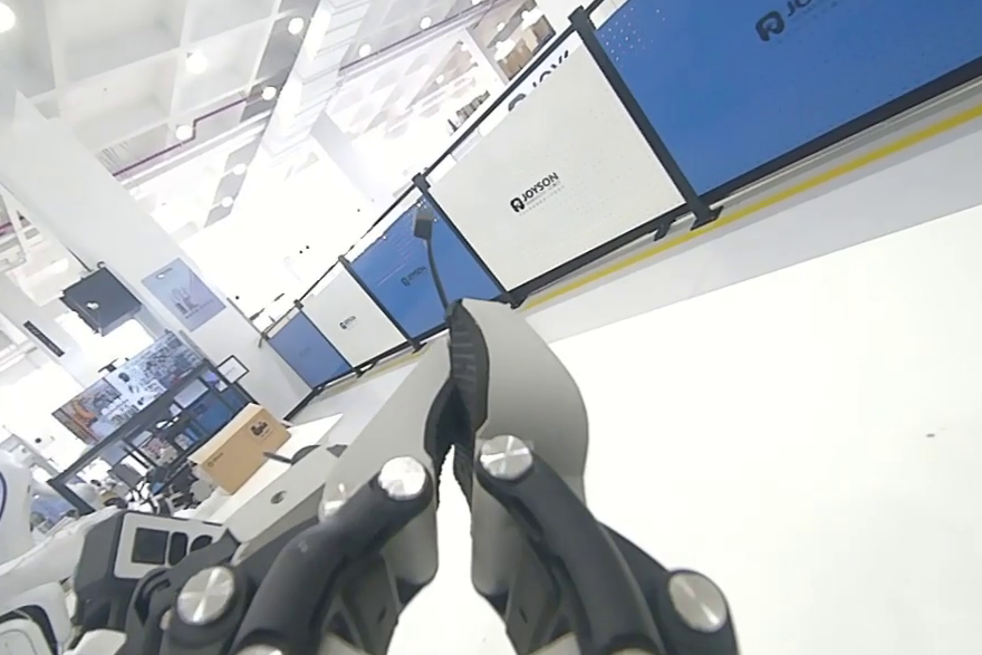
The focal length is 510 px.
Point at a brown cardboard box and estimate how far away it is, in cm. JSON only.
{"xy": [230, 456], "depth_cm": 158.6}
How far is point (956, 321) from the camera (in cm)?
28.8
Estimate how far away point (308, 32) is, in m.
6.472
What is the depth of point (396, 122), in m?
7.284
